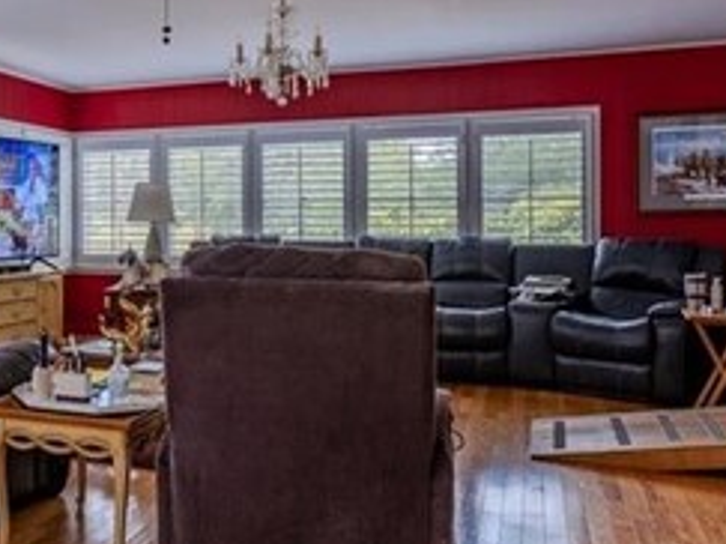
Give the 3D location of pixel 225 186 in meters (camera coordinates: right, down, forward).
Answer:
(-1.24, -0.76, 7.93)

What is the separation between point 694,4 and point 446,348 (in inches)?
105

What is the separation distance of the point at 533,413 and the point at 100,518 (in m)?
3.11

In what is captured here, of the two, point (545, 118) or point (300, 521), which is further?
point (545, 118)

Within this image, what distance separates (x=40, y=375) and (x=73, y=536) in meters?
0.72

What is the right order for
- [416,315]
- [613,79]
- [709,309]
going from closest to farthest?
[416,315] < [709,309] < [613,79]

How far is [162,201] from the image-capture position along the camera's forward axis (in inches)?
237

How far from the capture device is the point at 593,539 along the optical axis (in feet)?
12.0

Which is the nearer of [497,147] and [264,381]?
[264,381]

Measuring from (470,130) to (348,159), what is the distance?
3.27ft

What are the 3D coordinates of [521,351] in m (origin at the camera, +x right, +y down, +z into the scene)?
(1.01, 0.53, 6.65)

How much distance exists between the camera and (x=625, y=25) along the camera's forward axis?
21.2 feet

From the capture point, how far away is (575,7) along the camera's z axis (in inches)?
229

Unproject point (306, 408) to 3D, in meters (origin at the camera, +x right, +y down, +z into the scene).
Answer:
(-0.17, 0.36, 2.46)

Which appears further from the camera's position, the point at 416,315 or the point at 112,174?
the point at 112,174

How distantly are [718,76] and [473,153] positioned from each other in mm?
1737

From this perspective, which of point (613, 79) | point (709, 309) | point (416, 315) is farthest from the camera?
point (613, 79)

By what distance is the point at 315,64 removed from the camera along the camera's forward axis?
4364 millimetres

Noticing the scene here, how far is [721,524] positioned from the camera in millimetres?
3946

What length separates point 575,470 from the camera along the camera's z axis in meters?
4.62

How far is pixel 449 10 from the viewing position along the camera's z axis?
5.71 m

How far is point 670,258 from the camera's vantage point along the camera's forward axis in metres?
6.84

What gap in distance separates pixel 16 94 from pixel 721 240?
18.2ft
